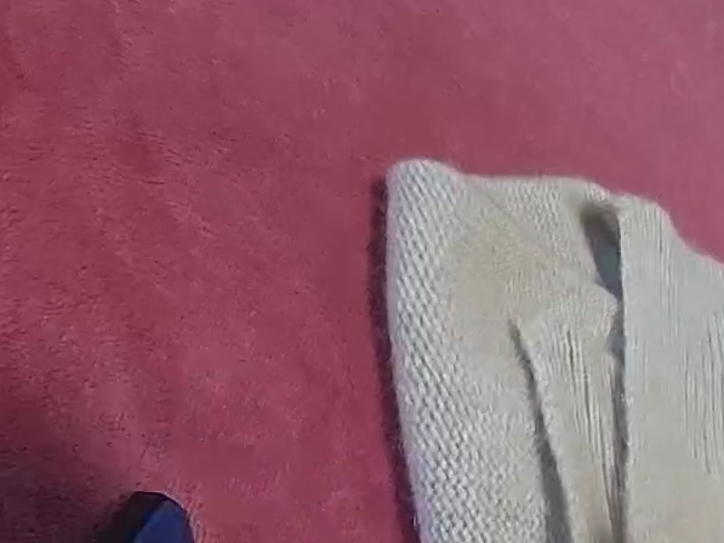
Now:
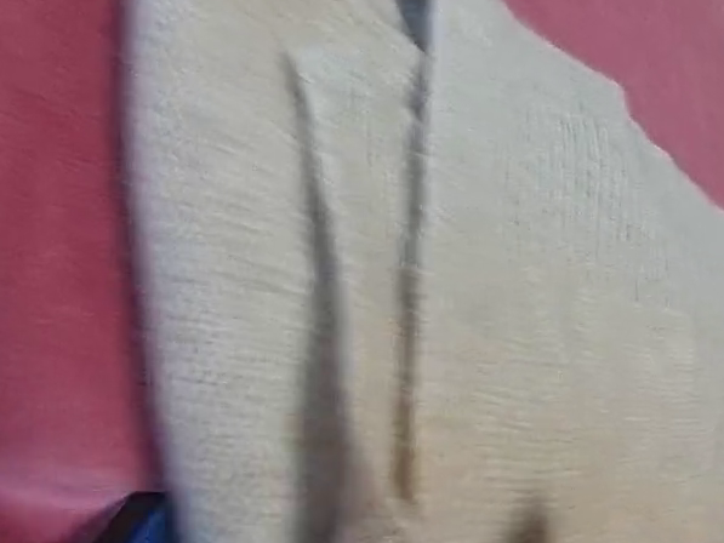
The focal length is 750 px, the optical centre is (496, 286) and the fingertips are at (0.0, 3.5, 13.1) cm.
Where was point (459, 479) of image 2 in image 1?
out of view
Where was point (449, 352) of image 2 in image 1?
out of view
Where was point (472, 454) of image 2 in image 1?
out of view
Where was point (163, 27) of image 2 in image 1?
[415, 317]
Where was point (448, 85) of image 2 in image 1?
[640, 330]
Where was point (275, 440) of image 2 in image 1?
out of view
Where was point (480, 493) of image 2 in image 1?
out of view
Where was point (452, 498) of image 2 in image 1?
out of view
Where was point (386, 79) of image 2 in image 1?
[592, 331]
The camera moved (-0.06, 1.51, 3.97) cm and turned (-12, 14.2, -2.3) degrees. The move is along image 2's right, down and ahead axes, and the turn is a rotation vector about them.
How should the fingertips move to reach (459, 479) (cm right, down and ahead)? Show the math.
In image 1: out of view, so can't triangulate
Estimated depth ≈ 14.4 cm
Right of the camera = (x − centre x) × depth ÷ focal length = (459 − 496) × 14.4 ÷ 750 = -0.7 cm
Down from the camera = (y − centre y) × depth ÷ focal length = (479 − 286) × 14.4 ÷ 750 = 3.7 cm
From the fingertips = (right, down, depth) − fingertips = (-0.7, 3.7, 14.4) − (0.0, 3.5, 13.1) = (-0.7, 0.2, 1.3) cm
Between the fingers? maybe
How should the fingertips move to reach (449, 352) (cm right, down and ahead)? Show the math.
In image 1: out of view, so can't triangulate
Estimated depth ≈ 14.9 cm
Right of the camera = (x − centre x) × depth ÷ focal length = (449 − 496) × 14.9 ÷ 750 = -0.9 cm
Down from the camera = (y − centre y) × depth ÷ focal length = (352 − 286) × 14.9 ÷ 750 = 1.3 cm
From the fingertips = (right, down, depth) − fingertips = (-0.9, 1.3, 14.9) − (0.0, 3.5, 13.1) = (-0.9, -2.2, 1.8) cm
Between the fingers? no
